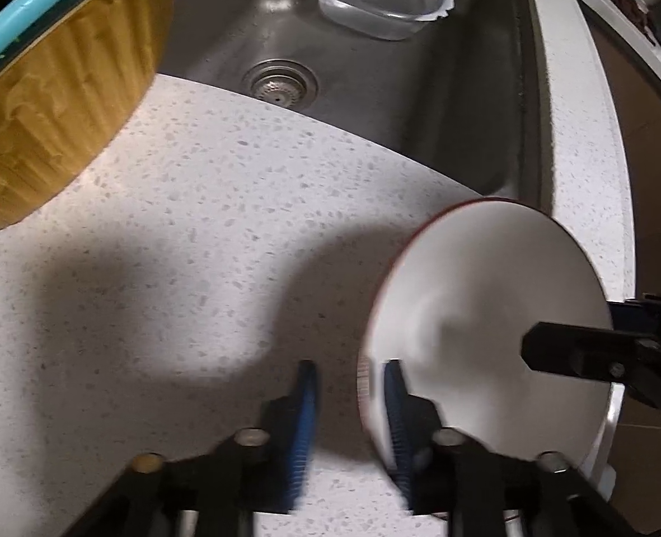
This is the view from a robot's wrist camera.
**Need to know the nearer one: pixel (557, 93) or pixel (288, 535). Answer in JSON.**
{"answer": "pixel (288, 535)"}

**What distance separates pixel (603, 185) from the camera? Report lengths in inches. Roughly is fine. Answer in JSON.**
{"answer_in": 8}

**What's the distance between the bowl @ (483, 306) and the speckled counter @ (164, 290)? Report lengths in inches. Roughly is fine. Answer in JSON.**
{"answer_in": 6}

